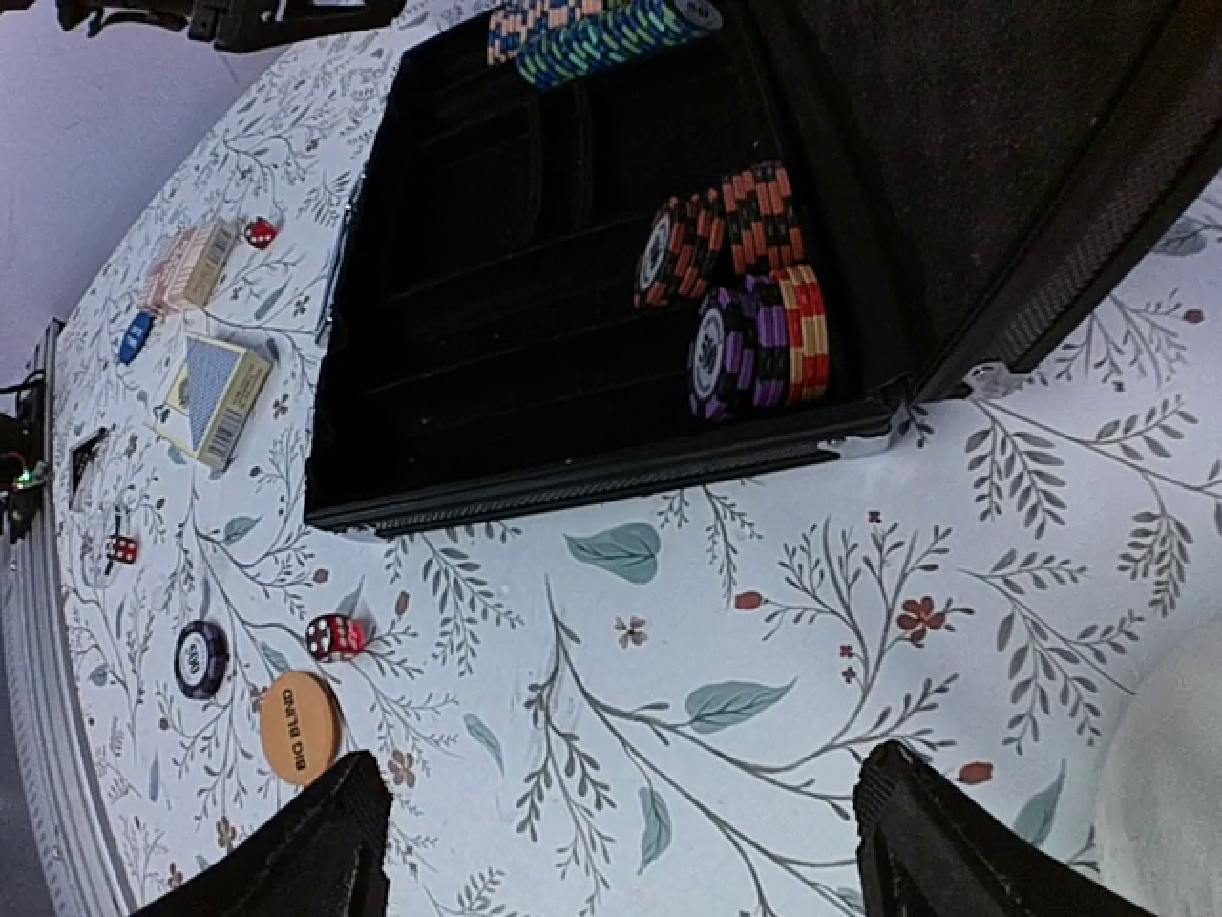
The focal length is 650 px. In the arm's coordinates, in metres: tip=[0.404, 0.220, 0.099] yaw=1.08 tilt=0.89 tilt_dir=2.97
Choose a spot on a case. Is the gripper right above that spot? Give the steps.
Case: pixel (527, 363)
Spot straight below the gripper: (738, 747)
Error right in the image ≈ -0.062 m
Error up in the image ≈ 0.130 m
Image right, in the arm's axes = (cos(yaw), sin(yaw)) = (cos(1.08), sin(1.08)) = (0.471, 0.882)
Image up, in the arm's axes = (-sin(yaw), cos(yaw)) = (-0.882, 0.471)
Move = error right × image right + error up × image up = -0.062 × (0.471, 0.882) + 0.130 × (-0.882, 0.471) = (-0.144, 0.007) m
Target = tip + move = (0.404, 0.220) + (-0.144, 0.007) = (0.260, 0.227) m
Length of the move = √((-0.144)² + 0.007²) = 0.144 m
Lined up (within 0.02 m)? 0.144 ≥ 0.02, so no
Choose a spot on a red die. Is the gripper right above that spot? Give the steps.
Red die: pixel (337, 639)
Spot straight below the gripper: (738, 747)
Error right in the image ≈ -0.146 m
Error up in the image ≈ 0.036 m
Image right, in the arm's axes = (cos(yaw), sin(yaw)) = (cos(1.08), sin(1.08)) = (0.471, 0.882)
Image up, in the arm's axes = (-sin(yaw), cos(yaw)) = (-0.882, 0.471)
Move = error right × image right + error up × image up = -0.146 × (0.471, 0.882) + 0.036 × (-0.882, 0.471) = (-0.101, -0.112) m
Target = tip + move = (0.404, 0.220) + (-0.101, -0.112) = (0.303, 0.108) m
Length of the move = √((-0.101)² + (-0.112)²) = 0.151 m
Lined up (within 0.02 m)? 0.151 ≥ 0.02, so no
